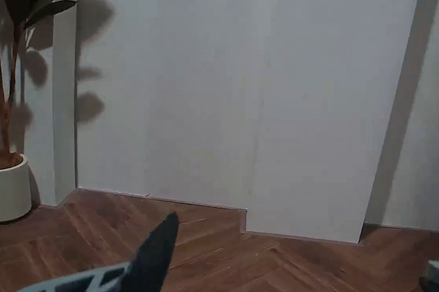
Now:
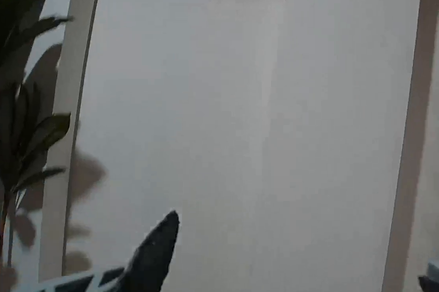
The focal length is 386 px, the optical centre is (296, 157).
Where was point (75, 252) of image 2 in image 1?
[87, 93]
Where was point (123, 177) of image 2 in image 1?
[130, 18]
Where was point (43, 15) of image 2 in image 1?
out of view
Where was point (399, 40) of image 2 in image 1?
out of view
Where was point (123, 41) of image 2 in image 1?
out of view
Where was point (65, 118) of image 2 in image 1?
out of view
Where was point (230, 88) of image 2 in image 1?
out of view
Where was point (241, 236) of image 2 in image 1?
[251, 79]
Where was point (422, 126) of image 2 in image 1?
out of view
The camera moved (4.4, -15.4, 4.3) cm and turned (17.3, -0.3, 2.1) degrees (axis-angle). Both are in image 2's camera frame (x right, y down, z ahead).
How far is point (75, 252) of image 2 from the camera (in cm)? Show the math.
Match in image 1: (87, 93)
Lens distortion: too large to triangulate
Estimated depth ≈ 154.8 cm
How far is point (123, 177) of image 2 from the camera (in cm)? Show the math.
Match in image 1: (130, 18)
Lens distortion: too large to triangulate
Estimated depth ≈ 155.3 cm
